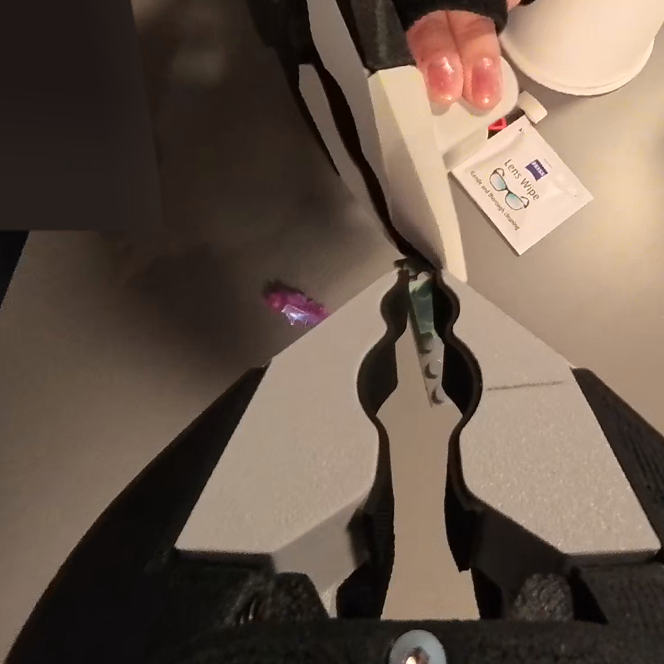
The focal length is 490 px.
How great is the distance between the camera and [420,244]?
0.149 metres

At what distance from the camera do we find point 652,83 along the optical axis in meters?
0.233

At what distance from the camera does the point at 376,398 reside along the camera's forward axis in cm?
10.4

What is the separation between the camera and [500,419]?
0.081 metres

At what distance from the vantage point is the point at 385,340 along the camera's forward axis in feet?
0.340

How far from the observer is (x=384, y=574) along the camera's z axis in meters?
0.201

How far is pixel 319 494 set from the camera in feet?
0.242

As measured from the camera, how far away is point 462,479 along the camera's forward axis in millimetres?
72

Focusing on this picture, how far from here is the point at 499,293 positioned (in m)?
0.219
